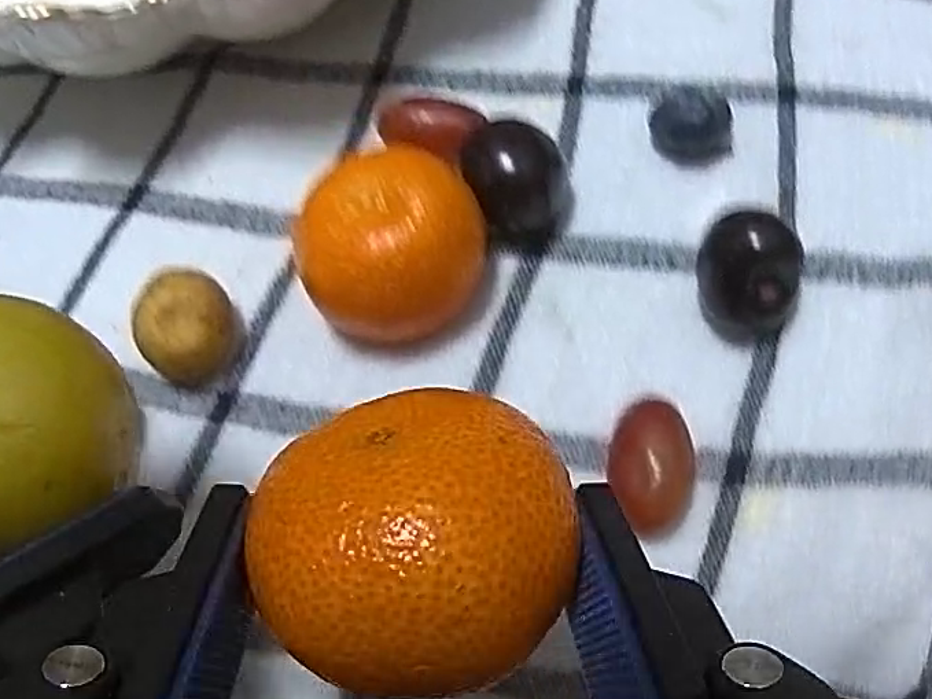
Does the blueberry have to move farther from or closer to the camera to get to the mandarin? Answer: closer
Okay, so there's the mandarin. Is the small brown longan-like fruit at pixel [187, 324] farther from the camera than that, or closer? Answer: farther
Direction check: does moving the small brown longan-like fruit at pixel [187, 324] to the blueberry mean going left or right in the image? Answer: right
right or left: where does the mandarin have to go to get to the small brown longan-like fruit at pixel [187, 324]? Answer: left
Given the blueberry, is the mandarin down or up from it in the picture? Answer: down
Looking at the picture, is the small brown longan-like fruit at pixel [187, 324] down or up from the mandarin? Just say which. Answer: up
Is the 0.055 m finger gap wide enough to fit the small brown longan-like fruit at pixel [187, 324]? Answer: yes
